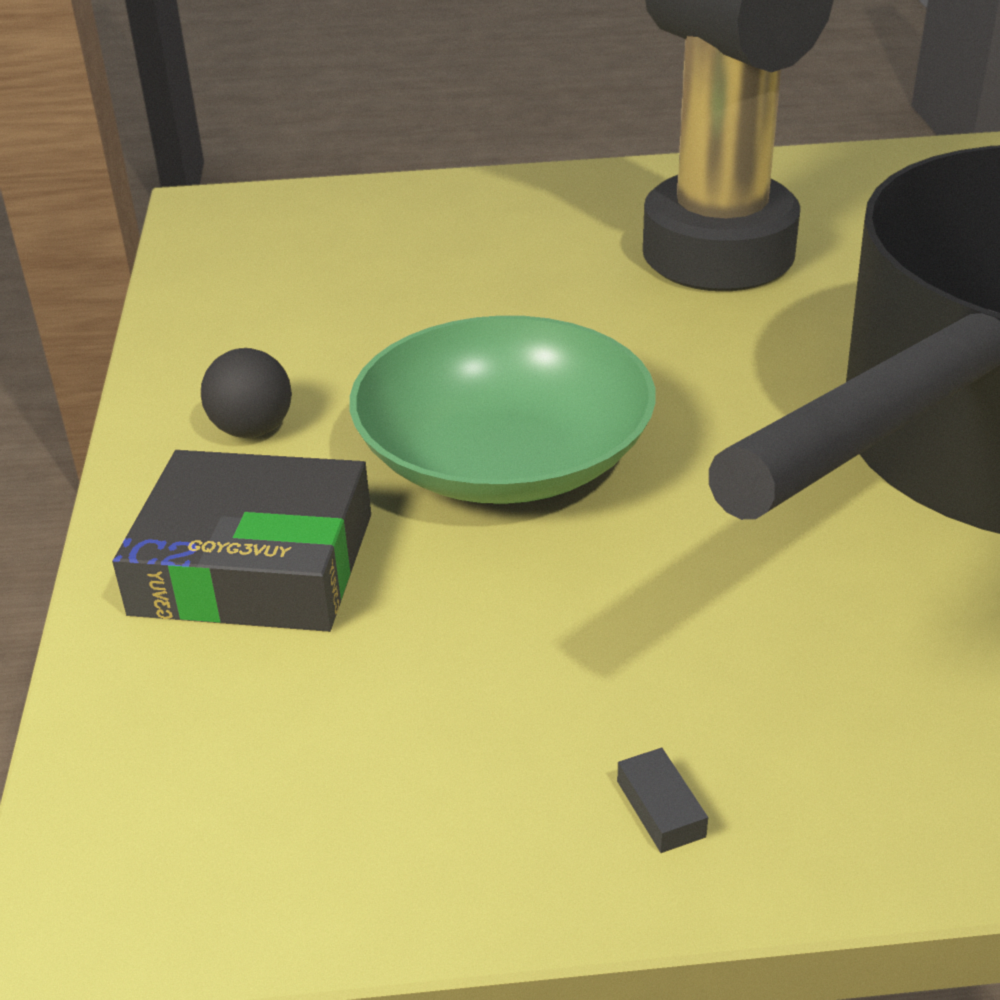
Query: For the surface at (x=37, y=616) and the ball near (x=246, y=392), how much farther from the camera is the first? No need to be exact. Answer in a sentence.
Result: How much farther the surface at (x=37, y=616) is than the ball near (x=246, y=392) from the camera: 1.33 m.
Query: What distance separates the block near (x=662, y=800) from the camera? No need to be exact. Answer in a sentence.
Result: The distance from the camera to the block near (x=662, y=800) is 0.43 m.
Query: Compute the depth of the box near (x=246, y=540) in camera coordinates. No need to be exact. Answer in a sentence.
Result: From where the picture was taken, the box near (x=246, y=540) is about 0.51 m away.
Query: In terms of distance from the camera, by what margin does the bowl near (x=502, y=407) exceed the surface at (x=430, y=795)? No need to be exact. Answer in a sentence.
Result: The bowl near (x=502, y=407) is more remote from the camera than the surface at (x=430, y=795) by 0.17 m.
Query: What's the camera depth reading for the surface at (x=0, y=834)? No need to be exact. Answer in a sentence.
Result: Along the camera's viewing axis, the surface at (x=0, y=834) is 0.44 m out.
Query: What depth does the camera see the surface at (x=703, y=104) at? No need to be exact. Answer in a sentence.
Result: The distance between the lens and the surface at (x=703, y=104) is 0.67 m.
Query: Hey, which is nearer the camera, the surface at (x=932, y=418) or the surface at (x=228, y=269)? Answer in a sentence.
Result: Of the surface at (x=932, y=418) and the surface at (x=228, y=269), the one in front from the camera's view is the surface at (x=932, y=418).
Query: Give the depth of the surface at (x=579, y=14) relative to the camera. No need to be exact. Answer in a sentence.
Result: By my estimate, the surface at (x=579, y=14) is 3.87 m from the camera.
